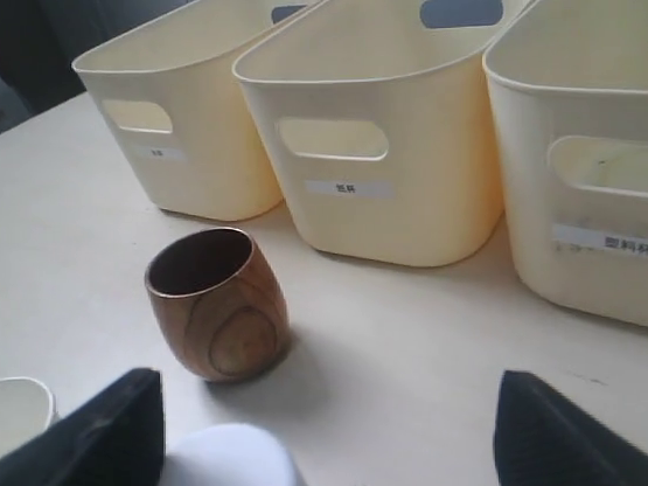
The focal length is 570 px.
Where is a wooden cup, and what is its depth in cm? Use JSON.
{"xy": [214, 289], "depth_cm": 30.6}
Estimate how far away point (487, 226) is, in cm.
39.3
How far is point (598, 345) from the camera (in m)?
0.316
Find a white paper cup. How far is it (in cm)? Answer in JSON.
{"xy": [8, 411], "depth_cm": 27.8}
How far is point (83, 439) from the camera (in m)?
0.087
